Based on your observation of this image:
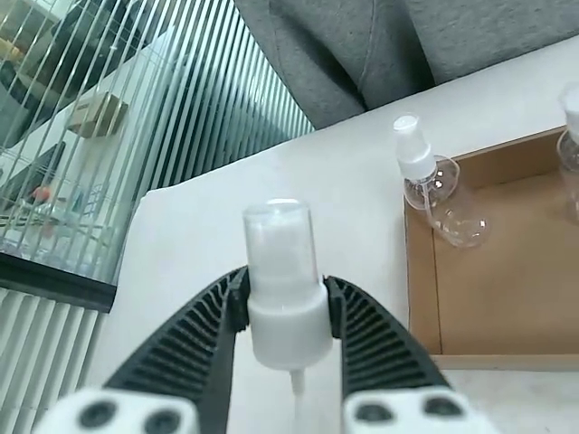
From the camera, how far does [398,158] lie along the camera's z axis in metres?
0.258

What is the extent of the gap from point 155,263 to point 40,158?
11.13 inches

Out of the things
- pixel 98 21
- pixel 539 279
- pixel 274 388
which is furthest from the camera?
pixel 98 21

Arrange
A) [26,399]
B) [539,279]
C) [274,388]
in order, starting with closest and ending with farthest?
[539,279]
[274,388]
[26,399]

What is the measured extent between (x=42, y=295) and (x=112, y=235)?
169 millimetres

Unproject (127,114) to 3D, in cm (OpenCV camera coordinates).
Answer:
(-34.6, -21.1, 84.0)

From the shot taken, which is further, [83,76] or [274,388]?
[83,76]

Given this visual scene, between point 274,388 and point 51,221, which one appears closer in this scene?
point 274,388

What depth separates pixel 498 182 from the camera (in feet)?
1.102

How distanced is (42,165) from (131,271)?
0.793ft

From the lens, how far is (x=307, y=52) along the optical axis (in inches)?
20.40

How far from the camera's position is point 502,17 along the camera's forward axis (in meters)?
0.369

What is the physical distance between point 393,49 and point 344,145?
0.123m

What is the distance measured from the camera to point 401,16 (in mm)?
434

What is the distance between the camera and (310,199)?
0.482 m

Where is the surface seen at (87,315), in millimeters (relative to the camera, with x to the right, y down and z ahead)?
(-341, 160, 670)

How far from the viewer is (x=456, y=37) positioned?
0.399 meters

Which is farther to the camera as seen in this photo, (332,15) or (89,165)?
(89,165)

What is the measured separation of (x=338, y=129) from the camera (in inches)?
19.52

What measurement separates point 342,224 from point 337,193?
0.041 m

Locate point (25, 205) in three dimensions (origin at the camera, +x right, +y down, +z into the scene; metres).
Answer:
(-0.445, -0.019, 0.674)

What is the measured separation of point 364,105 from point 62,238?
549 millimetres

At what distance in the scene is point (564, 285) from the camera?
0.283 m
